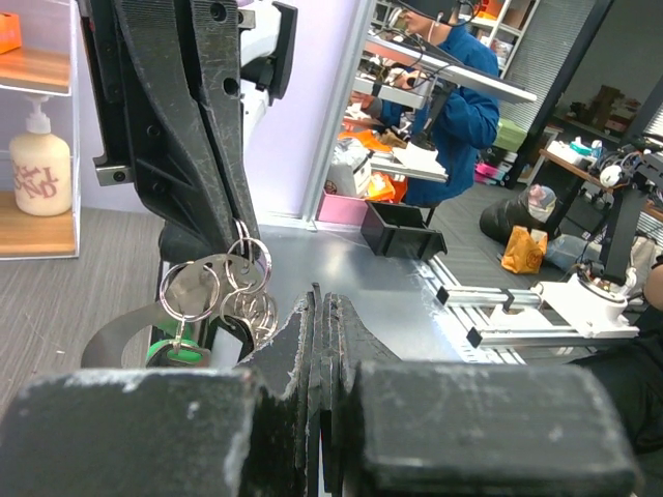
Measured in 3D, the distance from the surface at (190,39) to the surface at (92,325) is forty-six centimetres.
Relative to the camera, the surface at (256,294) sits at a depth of seventeen centimetres.
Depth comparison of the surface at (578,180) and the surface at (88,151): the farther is the surface at (578,180).
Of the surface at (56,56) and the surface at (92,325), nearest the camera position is the surface at (92,325).
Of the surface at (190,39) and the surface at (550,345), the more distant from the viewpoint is the surface at (550,345).
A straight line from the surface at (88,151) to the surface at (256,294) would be seventy centimetres long.
